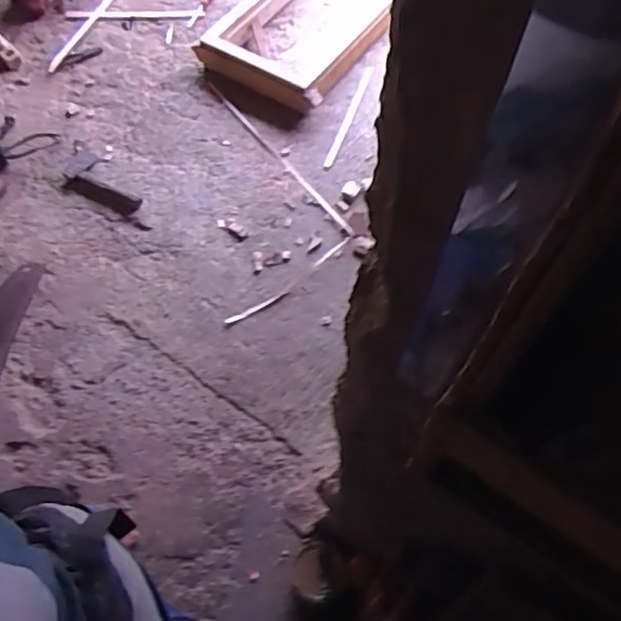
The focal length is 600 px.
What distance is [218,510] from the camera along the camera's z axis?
1408 mm

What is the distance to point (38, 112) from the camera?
196.9 cm

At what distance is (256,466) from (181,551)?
0.831 ft

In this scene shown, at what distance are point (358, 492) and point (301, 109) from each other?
1.463m

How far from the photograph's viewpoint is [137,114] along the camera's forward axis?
2.010 meters

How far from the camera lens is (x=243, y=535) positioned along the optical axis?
1.381 metres

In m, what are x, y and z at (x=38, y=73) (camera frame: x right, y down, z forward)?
(-0.941, -0.819, 2.079)

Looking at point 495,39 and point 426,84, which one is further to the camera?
point 426,84

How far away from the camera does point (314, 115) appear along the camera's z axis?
6.650ft

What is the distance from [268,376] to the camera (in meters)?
1.566

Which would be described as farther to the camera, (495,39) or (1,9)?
(1,9)

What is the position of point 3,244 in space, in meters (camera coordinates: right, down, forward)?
(-0.882, -0.188, 1.727)

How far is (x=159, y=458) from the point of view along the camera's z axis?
57.52 inches

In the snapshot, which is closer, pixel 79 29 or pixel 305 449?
pixel 305 449

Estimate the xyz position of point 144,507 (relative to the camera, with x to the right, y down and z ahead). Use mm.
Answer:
(-387, 459, 1402)

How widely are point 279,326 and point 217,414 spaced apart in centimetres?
29.3

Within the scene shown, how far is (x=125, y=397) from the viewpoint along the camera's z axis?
152.5cm

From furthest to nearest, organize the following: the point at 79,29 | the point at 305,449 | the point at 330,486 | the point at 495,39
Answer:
the point at 79,29 > the point at 305,449 > the point at 330,486 > the point at 495,39

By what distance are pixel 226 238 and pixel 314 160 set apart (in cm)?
41.0

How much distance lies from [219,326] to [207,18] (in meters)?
1.304

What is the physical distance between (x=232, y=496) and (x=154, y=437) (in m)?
0.244

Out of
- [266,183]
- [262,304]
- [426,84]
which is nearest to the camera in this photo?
[426,84]

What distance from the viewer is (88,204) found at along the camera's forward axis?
181.2 cm
